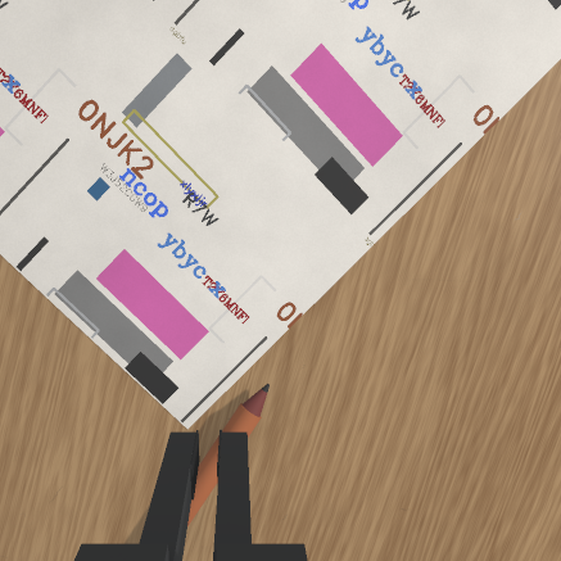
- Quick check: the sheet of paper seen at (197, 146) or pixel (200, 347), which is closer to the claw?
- In the comparison of the sheet of paper and pixel (200, 347), the gripper's nearest is pixel (200, 347).
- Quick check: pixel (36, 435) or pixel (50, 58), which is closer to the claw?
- In the comparison of pixel (36, 435) and pixel (50, 58), the gripper's nearest is pixel (36, 435).
